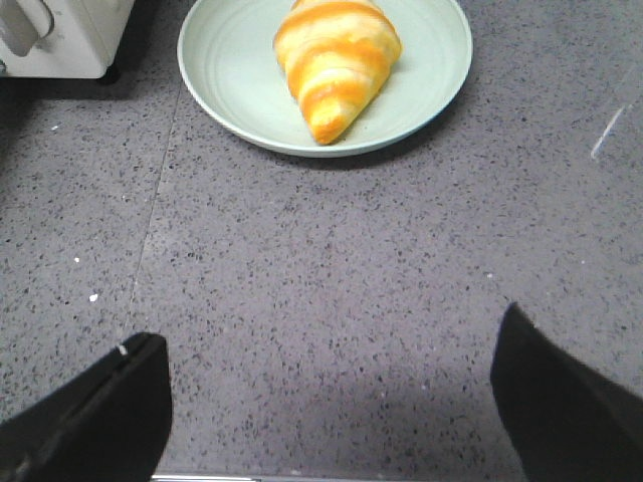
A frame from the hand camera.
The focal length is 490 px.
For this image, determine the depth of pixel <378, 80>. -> Approximately 0.319 m
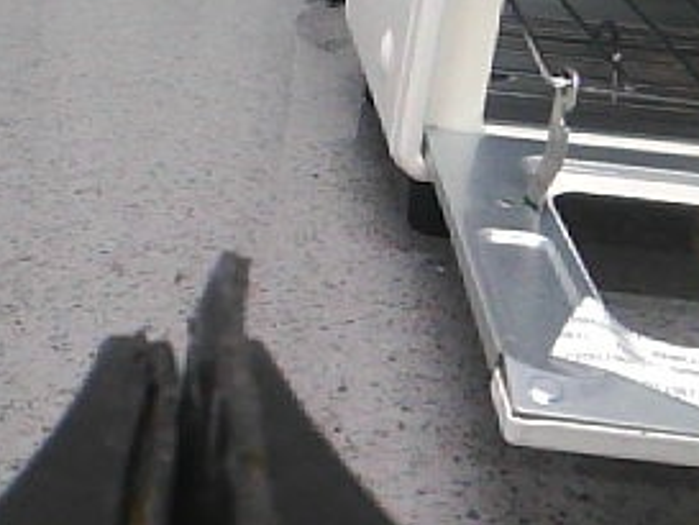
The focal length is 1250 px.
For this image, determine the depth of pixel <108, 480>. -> Approximately 0.090 m
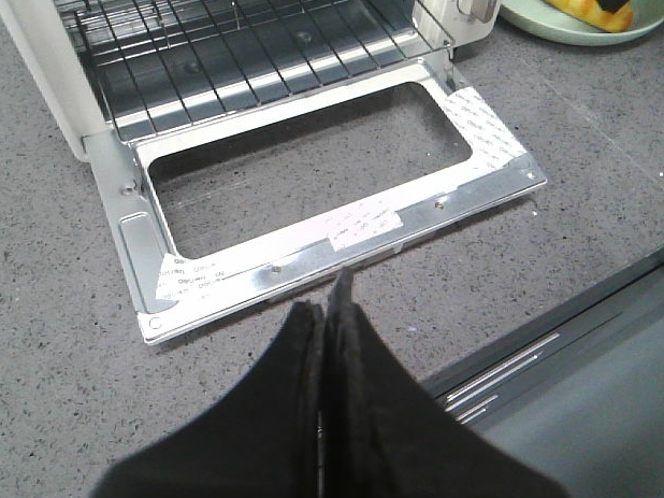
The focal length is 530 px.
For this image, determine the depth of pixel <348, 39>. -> Approximately 0.433 m
